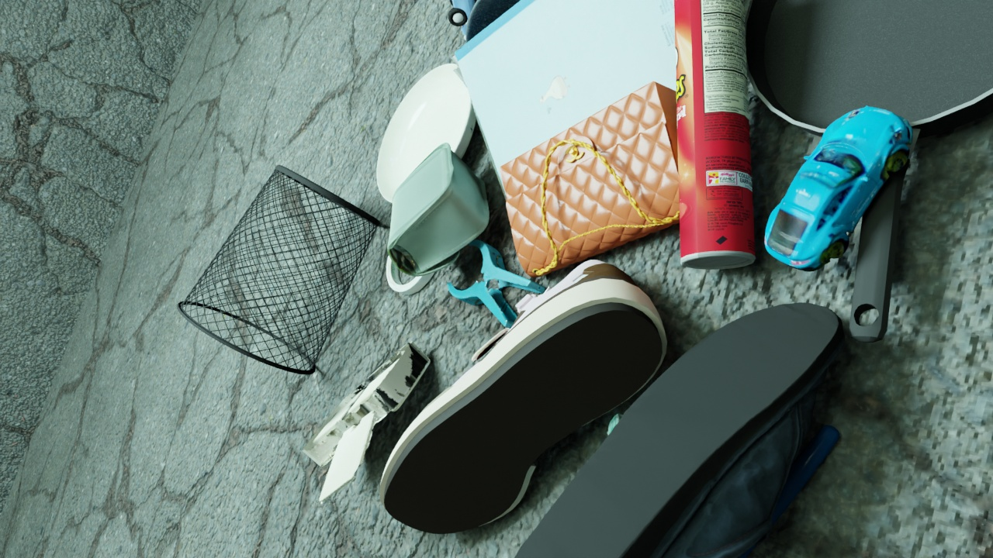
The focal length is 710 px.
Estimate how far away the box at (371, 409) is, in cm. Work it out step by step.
Opposite edges: (430, 361), (321, 490)
Physical span across the view ~ 16.7 cm
Apparent span = sqrt((430 - 321)**2 + (490 - 361)**2) = 169 px
Distance = focal length * physical span / apparent span = 710 * 16.7 / 169 = 70.2 cm
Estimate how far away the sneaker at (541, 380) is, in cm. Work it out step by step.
Opposite edges: (392, 517), (640, 288)
Physical span across the view ~ 28.1 cm
Apparent span = sqrt((640 - 392)**2 + (517 - 288)**2) = 338 px
Distance = focal length * physical span / apparent span = 710 * 28.1 / 338 = 59.0 cm
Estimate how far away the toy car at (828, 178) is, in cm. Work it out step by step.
Opposite edges: (891, 111), (781, 262)
Physical span across the view ~ 11.1 cm
Apparent span = sqrt((891 - 781)**2 + (262 - 111)**2) = 187 px
Distance = focal length * physical span / apparent span = 710 * 11.1 / 187 = 42.1 cm
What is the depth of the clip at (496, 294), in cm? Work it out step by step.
Opposite edges: (469, 245), (545, 288)
Physical span across the view ~ 8.6 cm
Apparent span = sqrt((545 - 469)**2 + (288 - 245)**2) = 87 px
Distance = focal length * physical span / apparent span = 710 * 8.6 / 87 = 70.2 cm
